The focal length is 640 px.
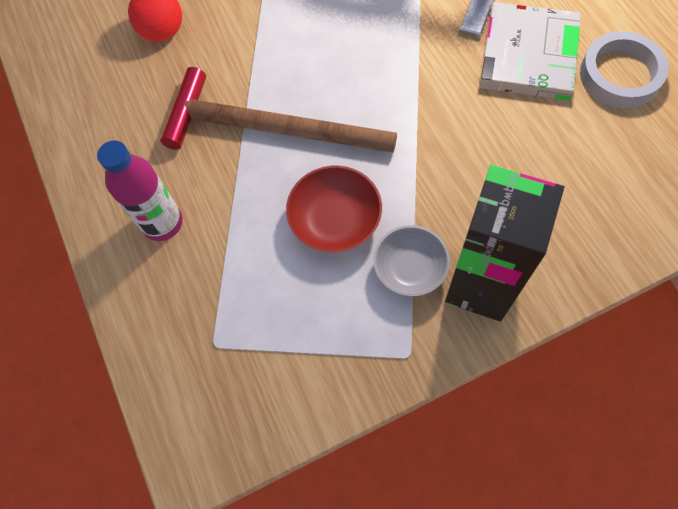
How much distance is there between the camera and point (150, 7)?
83.0cm

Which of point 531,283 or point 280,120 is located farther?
point 280,120

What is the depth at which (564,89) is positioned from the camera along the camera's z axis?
0.799 m

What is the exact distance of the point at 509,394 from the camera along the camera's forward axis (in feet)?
4.990

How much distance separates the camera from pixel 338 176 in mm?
771

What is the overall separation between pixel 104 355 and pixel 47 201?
4.009ft

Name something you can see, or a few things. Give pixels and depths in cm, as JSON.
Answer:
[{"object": "bottle", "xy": [139, 192], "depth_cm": 66.7}, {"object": "box", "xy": [530, 51], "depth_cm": 82.4}, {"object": "bowl", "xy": [411, 260], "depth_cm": 73.9}]

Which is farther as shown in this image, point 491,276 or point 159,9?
point 159,9

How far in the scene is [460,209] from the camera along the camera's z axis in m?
0.767

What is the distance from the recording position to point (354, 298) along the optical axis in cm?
73.0

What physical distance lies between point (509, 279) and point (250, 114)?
393 mm

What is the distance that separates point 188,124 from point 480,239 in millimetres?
441

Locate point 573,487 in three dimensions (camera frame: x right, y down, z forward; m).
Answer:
(0.527, 0.524, 1.437)

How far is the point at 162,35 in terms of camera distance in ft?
2.800

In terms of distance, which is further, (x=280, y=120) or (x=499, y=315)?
(x=280, y=120)

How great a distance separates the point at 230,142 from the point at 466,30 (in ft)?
1.143

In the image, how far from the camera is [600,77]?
799 millimetres

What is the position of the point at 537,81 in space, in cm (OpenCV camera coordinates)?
(25.1, -21.8, 80.6)
